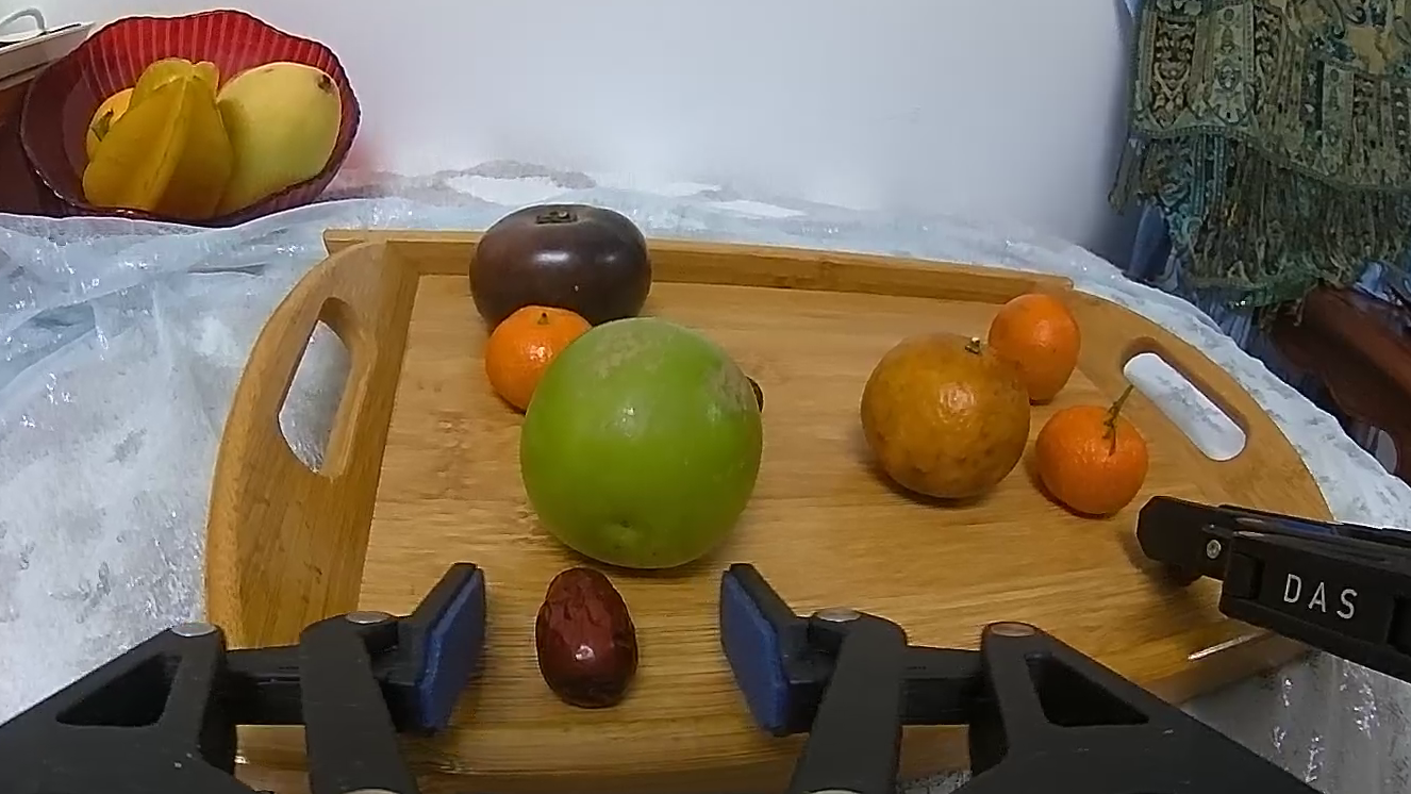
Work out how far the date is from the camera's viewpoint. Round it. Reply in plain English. Somewhere near 15cm.
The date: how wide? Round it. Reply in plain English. About 2cm.
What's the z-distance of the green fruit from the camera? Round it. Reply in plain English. It's about 17cm away.
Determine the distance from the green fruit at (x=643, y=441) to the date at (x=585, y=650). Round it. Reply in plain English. They're about 5cm apart.
